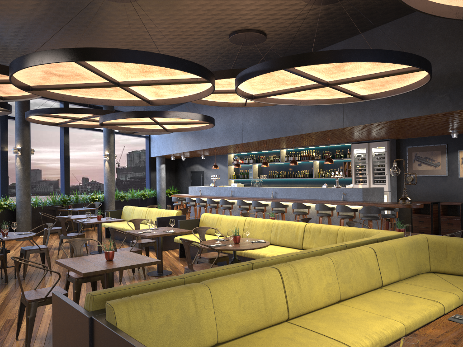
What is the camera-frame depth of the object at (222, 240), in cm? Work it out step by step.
Edge pixels: (214, 240), (228, 239)
Actual size across the view ≈ 21.8 cm
Size in the image = √((228 - 214)² + (240 - 239)²) = 14 px
Focal length ≈ 400 px
Depth = focal length · actual size / size in the image = 400 · 21.8 / 14 = 622.9 cm
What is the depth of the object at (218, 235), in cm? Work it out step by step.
Edge pixels: (218, 230), (217, 242)
Actual size across the view ≈ 16.4 cm
Size in the image = √((218 - 217)² + (242 - 230)²) = 12 px
Depth = focal length · actual size / size in the image = 400 · 16.4 / 12 = 546.7 cm
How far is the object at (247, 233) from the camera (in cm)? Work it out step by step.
Edge pixels: (246, 226), (246, 241)
Actual size across the view ≈ 21.7 cm
Size in the image = 241 - 226 = 15 px
Depth = focal length · actual size / size in the image = 400 · 21.7 / 15 = 578.7 cm
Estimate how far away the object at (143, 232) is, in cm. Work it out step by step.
Edge pixels: (137, 232), (151, 231)
Actual size across the view ≈ 25.0 cm
Size in the image = √((151 - 137)² + (232 - 231)²) = 14 px
Depth = focal length · actual size / size in the image = 400 · 25.0 / 14 = 714.3 cm
